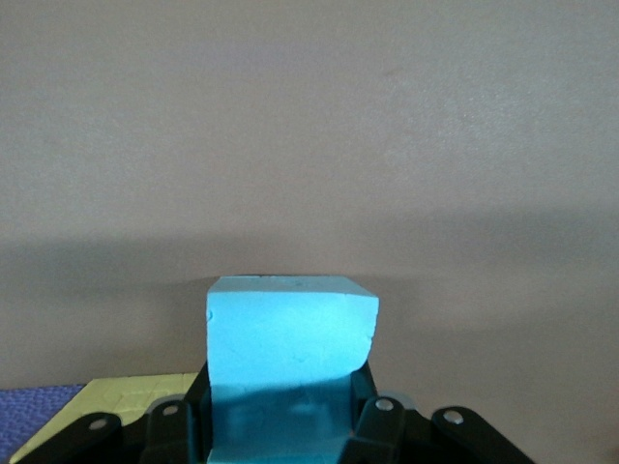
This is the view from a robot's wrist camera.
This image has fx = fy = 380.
Input: Is it point 216,239 or the light blue block at pixel 291,333 that's closer to the camera?
Output: the light blue block at pixel 291,333
Input: distance from camera to point 589,16? Round it.
Output: 7 inches
Input: the depth at point 241,176? Round it.
Output: 7 inches
Input: Depth to point 361,264, please. Round it.
Output: 8 inches
